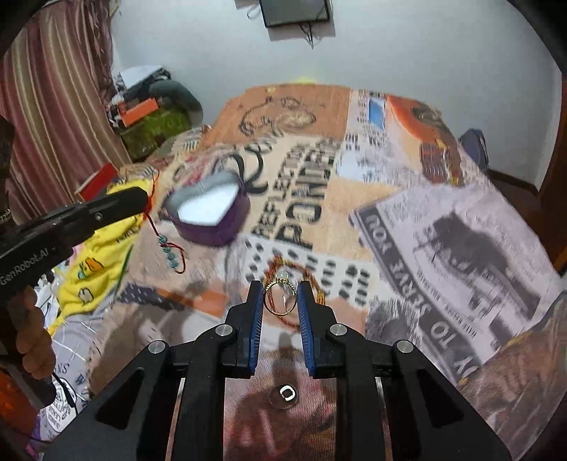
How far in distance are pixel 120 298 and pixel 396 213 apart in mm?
345

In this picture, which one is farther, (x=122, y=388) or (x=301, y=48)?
(x=301, y=48)

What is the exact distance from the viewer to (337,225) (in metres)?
0.229

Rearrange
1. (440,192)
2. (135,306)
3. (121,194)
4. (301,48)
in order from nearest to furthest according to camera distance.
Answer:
(121,194) < (135,306) < (440,192) < (301,48)

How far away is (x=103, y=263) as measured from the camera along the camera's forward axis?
383mm

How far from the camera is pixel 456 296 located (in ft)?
0.461

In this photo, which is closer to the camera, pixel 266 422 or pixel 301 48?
pixel 266 422

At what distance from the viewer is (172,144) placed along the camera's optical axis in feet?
3.426

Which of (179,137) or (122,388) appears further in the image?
(179,137)

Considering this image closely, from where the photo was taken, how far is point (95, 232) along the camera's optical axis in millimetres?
420

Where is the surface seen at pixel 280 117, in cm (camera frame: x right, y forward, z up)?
(1.1, 59.3, 35.1)

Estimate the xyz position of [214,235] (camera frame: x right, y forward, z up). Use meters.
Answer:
(-0.065, 0.223, -0.001)

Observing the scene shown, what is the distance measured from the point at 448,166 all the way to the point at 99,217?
56.7 cm

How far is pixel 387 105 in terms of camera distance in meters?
0.537

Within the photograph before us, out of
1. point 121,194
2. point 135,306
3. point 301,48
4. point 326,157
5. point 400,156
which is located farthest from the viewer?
point 301,48

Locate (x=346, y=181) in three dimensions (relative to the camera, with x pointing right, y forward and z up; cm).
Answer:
(8.7, 25.9, 6.7)

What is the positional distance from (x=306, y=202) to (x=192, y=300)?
16.4 centimetres

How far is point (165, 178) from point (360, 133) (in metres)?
0.517

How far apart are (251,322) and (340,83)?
1479mm

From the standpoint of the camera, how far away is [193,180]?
12.85 inches

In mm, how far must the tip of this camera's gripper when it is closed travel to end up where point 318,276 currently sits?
83

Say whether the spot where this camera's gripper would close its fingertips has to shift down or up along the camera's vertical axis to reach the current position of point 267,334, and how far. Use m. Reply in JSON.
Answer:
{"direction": "down", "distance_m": 0.045}

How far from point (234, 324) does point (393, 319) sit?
0.482 ft

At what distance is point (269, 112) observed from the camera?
60.4cm

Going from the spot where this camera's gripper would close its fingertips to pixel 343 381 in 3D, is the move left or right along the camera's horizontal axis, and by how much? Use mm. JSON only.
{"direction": "right", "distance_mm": 20}

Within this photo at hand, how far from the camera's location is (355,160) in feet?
0.960

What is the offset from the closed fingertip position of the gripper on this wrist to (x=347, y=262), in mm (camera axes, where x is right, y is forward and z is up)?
(69, 78, 9)
